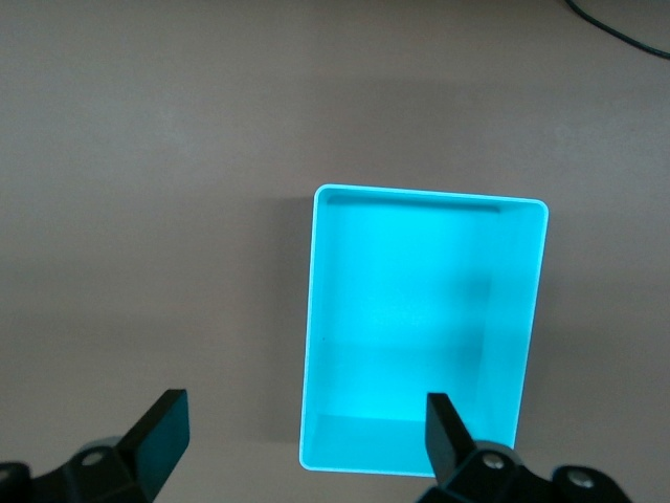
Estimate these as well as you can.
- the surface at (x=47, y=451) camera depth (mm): 565
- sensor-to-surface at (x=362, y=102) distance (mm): 496
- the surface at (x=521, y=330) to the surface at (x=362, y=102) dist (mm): 328
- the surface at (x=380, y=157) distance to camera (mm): 505
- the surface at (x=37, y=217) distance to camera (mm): 518
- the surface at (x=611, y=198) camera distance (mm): 510
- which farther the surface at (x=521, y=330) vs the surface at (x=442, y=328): surface at (x=442, y=328)
